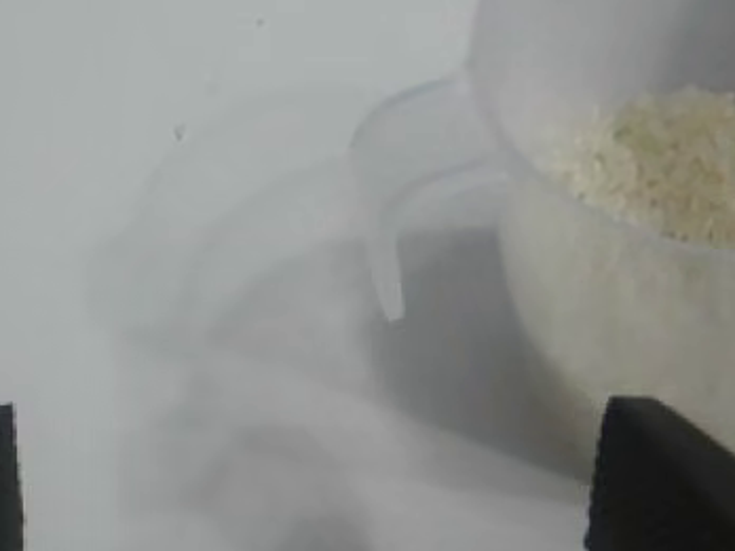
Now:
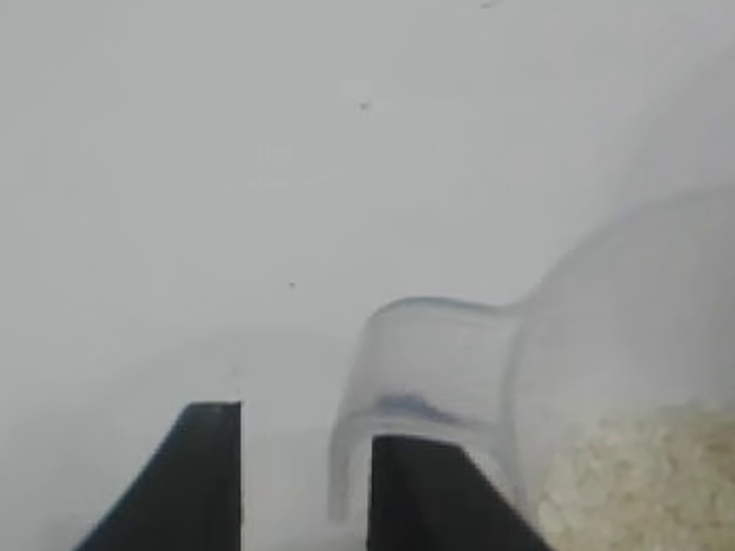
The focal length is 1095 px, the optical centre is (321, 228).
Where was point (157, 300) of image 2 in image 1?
[112, 57]
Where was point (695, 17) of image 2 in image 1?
out of view
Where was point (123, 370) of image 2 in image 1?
[83, 113]
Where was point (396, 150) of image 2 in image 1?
out of view
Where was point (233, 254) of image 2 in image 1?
[177, 16]
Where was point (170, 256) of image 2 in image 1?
[123, 22]
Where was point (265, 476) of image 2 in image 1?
[200, 182]
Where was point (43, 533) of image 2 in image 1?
[18, 235]
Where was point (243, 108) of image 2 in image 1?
out of view
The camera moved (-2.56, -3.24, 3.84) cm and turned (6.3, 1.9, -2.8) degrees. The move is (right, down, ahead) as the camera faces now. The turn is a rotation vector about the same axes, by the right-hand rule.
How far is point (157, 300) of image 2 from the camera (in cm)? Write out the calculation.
Match in image 1: (112, 57)
Lens distortion: small
With the camera's turn undone = (112, 57) rotated by (-6.3, -1.9, 2.8) degrees = (82, 167)
Shift in y = 167 − 300 = -133 px
Pixels from centre = 167 − 228 = -61 px
Depth = (focal length × move down − pixels from centre × move ahead) ÷ shift = (1095 × (-3.24) − (-61) × 3.84) ÷ (-133) = (-3547.8 − (-234.24)) ÷ (-133) = -3313.56 ÷ (-133) = 24.9 cm
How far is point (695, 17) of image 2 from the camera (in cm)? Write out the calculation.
Match in image 1: out of view, so can't triangulate
Depth ≈ 29.9 cm
